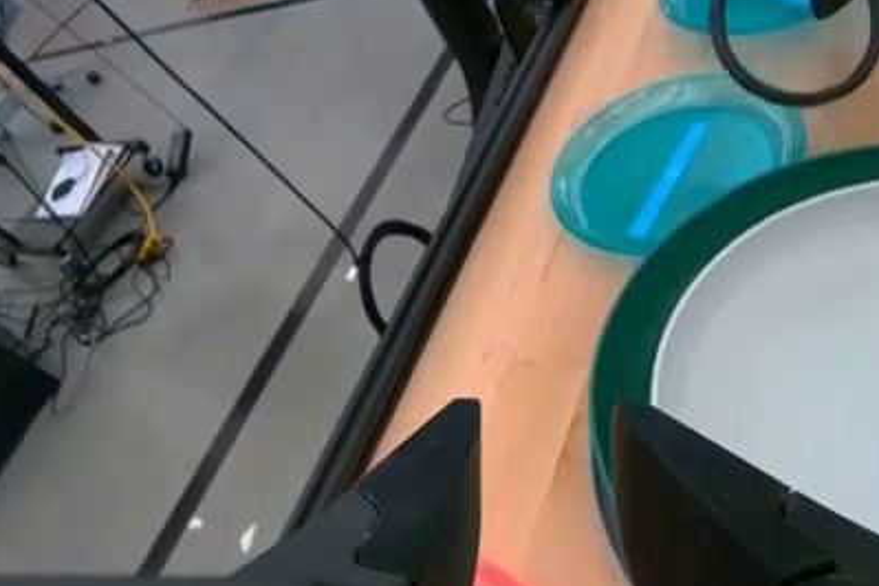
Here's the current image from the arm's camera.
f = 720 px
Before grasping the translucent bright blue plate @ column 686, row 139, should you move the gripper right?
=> yes
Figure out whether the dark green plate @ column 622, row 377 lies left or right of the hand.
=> right
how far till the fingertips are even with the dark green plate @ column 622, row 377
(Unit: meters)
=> 0.208
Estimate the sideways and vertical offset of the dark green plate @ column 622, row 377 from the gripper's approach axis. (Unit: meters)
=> right 0.051, down 0.086
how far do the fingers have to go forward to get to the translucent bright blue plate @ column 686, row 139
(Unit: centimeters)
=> 37.9
